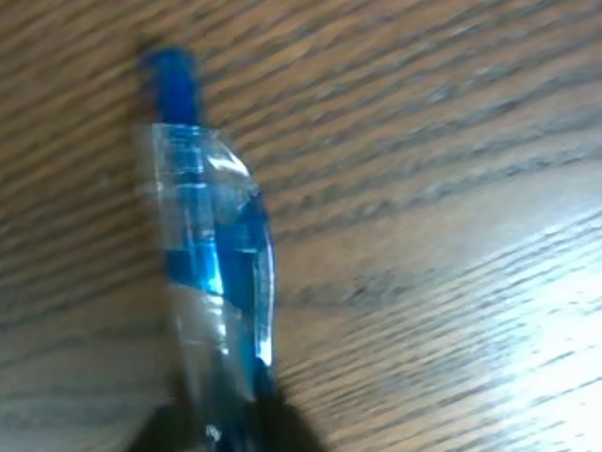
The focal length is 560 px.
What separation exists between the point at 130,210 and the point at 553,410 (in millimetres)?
81

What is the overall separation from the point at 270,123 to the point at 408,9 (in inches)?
1.05

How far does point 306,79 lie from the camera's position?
8.7cm

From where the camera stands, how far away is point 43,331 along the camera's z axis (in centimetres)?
9.3

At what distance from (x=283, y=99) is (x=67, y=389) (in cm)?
6.4

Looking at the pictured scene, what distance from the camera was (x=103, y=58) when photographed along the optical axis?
84 mm

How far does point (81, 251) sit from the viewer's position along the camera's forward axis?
0.298 ft

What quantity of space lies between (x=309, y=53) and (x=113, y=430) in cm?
7.5

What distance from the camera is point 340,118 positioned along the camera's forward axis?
8.9 centimetres

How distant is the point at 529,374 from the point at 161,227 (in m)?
0.068

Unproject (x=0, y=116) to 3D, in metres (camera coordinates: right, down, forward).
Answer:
(-0.049, -0.018, 0.085)

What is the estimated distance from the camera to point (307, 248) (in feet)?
0.305

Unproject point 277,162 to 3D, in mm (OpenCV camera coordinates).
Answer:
(-4, -10, 90)

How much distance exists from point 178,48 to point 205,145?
0.016 m

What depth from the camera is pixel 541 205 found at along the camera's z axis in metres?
0.094

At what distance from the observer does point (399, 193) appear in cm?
9.2

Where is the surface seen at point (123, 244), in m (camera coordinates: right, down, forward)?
(-0.030, 0.003, 0.091)

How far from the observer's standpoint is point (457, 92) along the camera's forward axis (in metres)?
0.089
